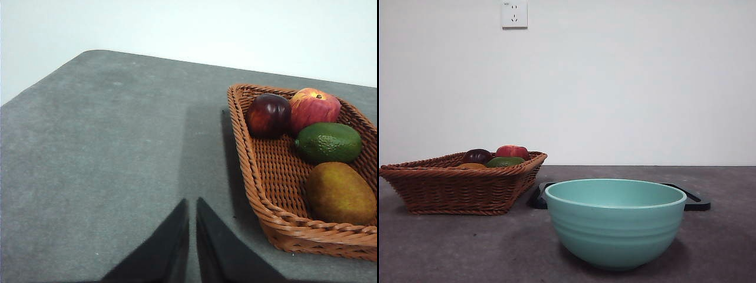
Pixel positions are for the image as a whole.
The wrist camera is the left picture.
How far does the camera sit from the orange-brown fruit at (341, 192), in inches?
10
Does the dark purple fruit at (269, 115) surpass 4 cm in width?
yes
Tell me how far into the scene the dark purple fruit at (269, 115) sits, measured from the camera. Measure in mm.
368
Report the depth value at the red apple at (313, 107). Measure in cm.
37
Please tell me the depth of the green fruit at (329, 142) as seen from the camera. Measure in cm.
33
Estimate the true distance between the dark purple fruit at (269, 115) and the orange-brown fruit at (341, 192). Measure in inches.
6
